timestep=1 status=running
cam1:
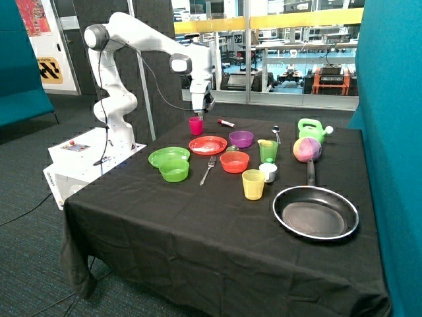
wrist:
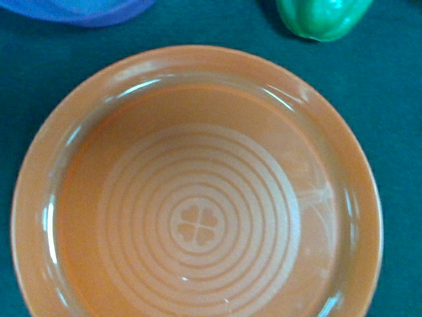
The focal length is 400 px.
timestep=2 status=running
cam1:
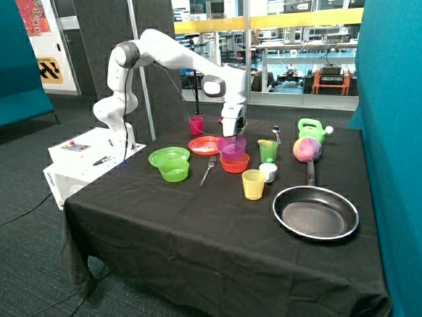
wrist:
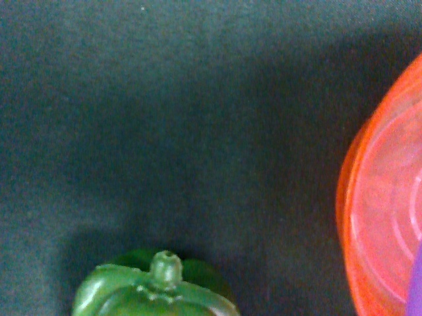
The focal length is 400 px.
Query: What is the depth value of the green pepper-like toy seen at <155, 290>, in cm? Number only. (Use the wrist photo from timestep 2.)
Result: 11.2
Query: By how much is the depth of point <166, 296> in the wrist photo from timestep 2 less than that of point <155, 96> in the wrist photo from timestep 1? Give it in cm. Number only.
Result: 10.9
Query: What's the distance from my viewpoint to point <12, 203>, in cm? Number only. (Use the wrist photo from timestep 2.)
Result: 14.8
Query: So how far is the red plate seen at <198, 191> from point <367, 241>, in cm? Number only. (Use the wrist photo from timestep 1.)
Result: 9.2
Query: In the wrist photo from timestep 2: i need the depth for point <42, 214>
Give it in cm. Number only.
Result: 14.8
